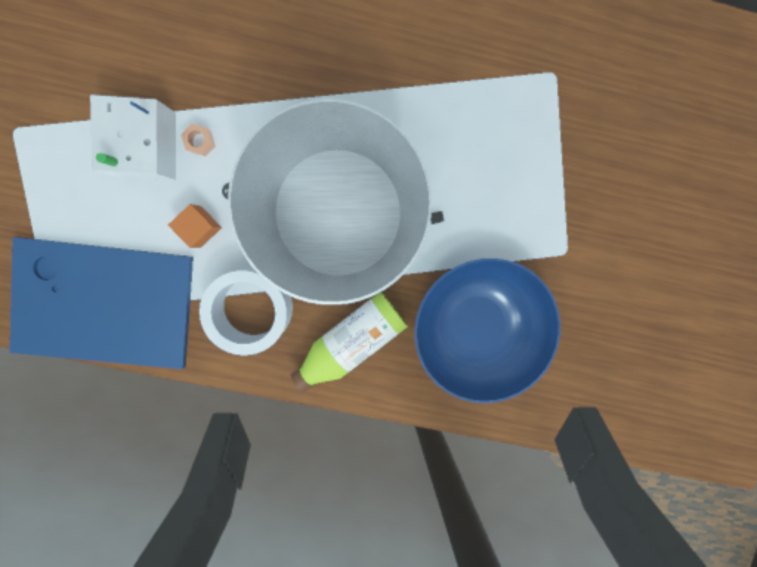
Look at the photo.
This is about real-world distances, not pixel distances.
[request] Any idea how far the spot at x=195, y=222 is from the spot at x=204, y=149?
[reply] around 0.090 meters
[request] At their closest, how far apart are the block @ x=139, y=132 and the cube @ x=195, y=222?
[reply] around 0.044 meters
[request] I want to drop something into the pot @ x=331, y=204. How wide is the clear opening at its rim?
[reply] around 0.181 meters
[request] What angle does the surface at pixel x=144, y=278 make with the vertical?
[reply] around 90°
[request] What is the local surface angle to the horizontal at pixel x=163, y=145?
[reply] around 89°
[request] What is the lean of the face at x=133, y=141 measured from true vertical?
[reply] around 90°
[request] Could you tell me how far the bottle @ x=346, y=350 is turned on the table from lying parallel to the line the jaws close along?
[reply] around 37°
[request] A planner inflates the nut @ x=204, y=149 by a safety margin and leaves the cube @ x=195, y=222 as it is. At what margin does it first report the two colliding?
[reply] around 0.061 meters
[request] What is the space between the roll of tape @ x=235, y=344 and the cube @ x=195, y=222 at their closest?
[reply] around 0.049 meters
